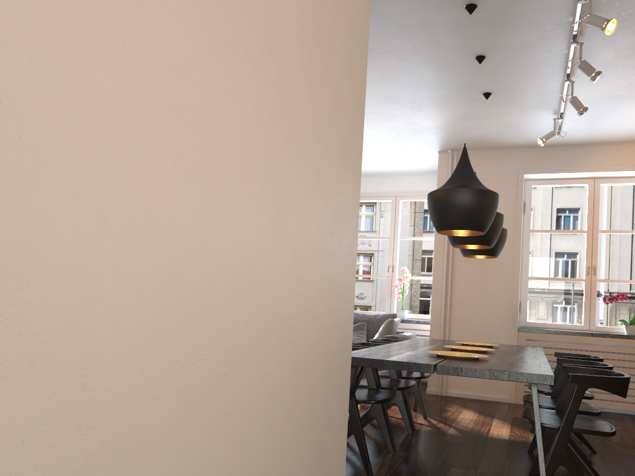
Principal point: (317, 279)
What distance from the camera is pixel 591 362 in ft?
11.9

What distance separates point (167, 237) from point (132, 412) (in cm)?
20

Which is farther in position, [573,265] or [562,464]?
[573,265]

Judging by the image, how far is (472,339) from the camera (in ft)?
20.0

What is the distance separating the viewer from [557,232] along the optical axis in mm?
6074

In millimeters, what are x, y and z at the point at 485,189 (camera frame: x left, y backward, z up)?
(-943, -3072, 500)

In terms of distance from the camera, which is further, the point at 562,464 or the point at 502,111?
the point at 502,111

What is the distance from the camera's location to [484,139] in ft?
19.1

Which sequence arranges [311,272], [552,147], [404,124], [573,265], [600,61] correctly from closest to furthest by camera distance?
[311,272] < [600,61] < [404,124] < [552,147] < [573,265]

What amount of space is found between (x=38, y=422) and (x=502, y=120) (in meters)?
5.41

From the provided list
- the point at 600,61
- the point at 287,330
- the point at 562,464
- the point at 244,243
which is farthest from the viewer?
the point at 600,61

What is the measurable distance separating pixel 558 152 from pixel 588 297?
1590 millimetres

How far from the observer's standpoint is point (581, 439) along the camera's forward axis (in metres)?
3.90

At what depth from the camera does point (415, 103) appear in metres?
4.92

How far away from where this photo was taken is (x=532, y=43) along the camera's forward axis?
146 inches

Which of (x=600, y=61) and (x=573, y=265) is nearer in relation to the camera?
(x=600, y=61)

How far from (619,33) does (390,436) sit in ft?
9.86

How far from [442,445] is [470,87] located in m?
2.84

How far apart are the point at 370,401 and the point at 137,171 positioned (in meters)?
2.75

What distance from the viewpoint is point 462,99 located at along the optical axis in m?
4.76

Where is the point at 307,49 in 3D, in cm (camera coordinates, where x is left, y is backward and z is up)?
(2, -99, 41)

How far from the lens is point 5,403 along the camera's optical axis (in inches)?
17.3

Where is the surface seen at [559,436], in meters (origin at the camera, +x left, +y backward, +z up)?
(-1.20, -2.72, -0.78)
